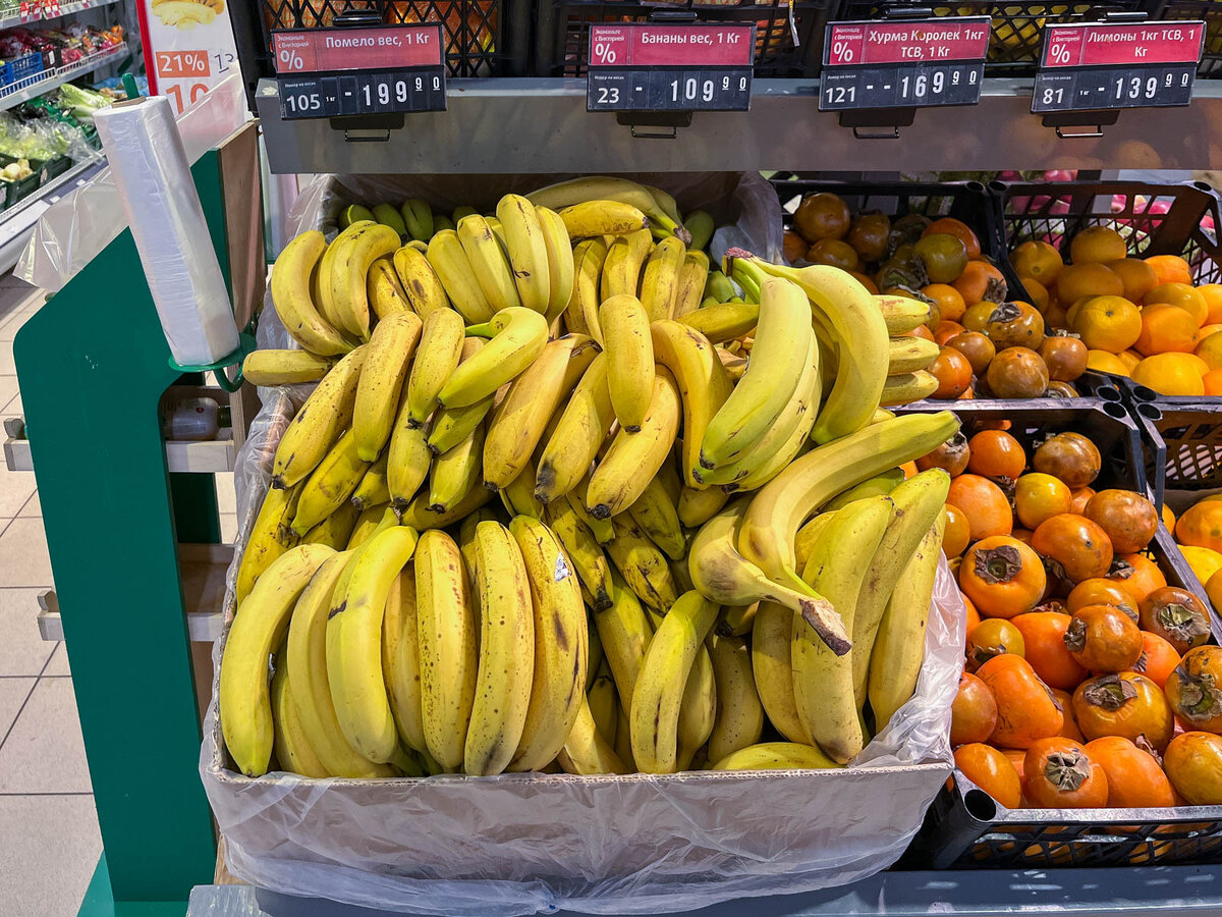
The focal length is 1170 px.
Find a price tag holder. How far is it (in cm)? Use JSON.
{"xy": [359, 71], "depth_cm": 92.9}
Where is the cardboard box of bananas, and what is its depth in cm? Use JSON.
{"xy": [579, 502], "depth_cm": 86.4}
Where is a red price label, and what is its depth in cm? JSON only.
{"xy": [358, 48], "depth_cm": 92.2}
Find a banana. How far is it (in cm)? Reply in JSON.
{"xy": [841, 592], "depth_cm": 79.2}
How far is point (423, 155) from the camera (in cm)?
99.0
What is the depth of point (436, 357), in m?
0.850
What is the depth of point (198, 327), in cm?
97.0
